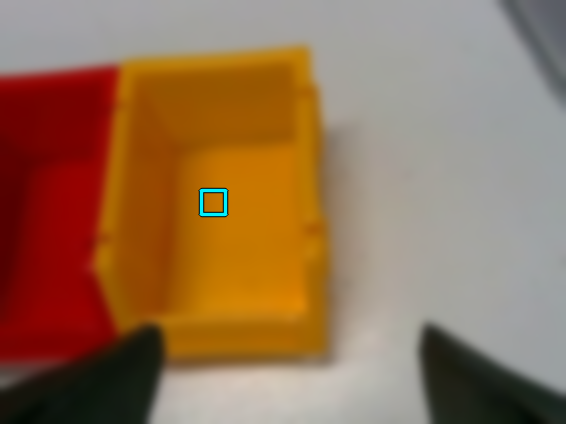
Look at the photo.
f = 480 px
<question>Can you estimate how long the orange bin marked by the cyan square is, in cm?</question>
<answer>18 centimeters.</answer>
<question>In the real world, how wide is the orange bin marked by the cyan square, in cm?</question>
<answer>12 centimeters.</answer>
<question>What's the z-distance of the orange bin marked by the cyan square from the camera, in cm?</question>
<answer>35 centimeters.</answer>
